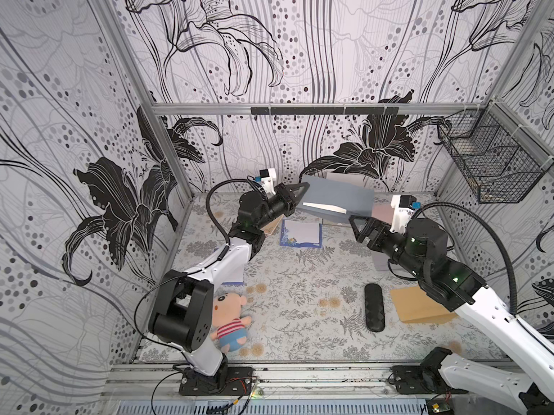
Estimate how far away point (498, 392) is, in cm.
50.9
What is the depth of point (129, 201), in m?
0.844
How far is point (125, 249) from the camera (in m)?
0.837
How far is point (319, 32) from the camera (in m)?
0.773
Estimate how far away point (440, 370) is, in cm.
63.1
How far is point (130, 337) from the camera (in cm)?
86.5
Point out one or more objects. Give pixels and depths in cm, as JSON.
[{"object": "white slotted cable duct", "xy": [123, 406], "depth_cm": 72.1}, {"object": "pig plush toy", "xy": [230, 333], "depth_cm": 78.1}, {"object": "black remote control", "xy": [373, 291], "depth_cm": 90.7}, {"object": "black wire basket", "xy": [491, 152], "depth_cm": 91.2}]
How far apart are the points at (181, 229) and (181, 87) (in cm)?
57.6
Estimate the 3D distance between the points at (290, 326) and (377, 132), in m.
0.786
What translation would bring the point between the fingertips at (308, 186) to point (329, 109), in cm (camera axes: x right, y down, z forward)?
8.1, -29.2, 16.1
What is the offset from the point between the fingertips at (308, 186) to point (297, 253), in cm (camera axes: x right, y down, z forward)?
-3.4, 23.3, 25.3
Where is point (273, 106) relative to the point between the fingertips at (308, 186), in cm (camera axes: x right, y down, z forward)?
-12.1, -30.4, 15.9
